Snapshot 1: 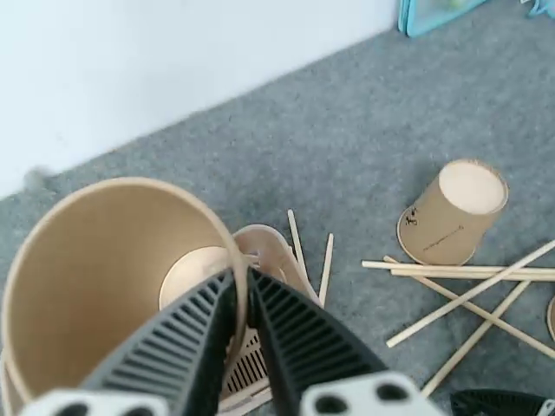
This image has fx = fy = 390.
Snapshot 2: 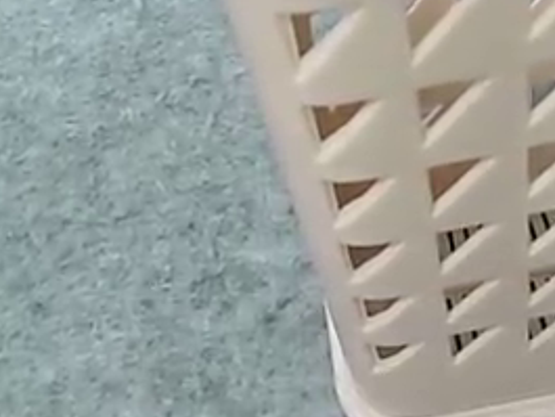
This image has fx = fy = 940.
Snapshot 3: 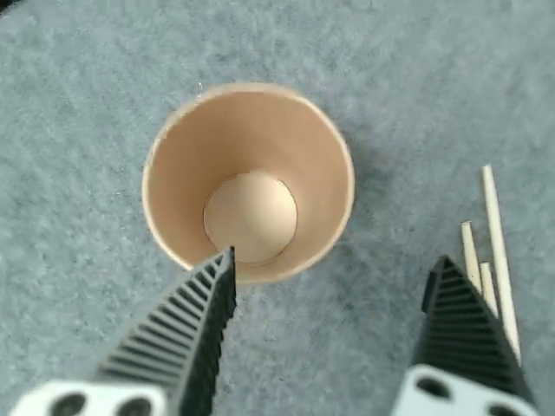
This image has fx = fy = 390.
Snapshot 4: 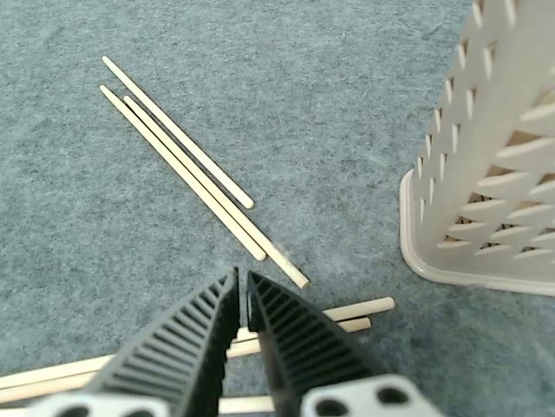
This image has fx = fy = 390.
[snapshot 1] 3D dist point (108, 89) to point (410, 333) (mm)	379
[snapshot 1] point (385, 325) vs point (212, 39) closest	point (385, 325)
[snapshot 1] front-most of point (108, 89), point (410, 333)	point (410, 333)
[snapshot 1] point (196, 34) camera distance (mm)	420
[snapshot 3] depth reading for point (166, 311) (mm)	100
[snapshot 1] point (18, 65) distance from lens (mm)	356
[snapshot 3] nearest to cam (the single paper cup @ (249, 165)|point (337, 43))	single paper cup @ (249, 165)
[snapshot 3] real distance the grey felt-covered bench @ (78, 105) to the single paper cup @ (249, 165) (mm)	108
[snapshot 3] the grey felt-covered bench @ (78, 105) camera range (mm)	229
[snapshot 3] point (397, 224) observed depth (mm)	225
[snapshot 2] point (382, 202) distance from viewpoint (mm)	145
